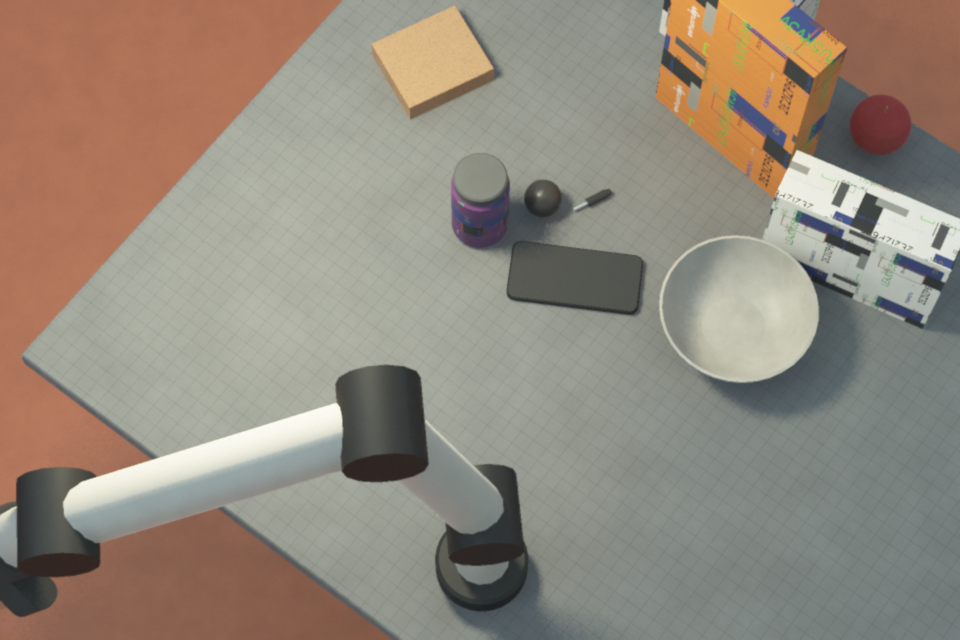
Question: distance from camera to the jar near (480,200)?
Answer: 2.36 m, roughly.

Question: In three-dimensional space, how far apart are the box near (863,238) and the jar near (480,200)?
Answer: It's about 0.41 m.

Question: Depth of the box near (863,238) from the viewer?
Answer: It's about 2.31 m away.

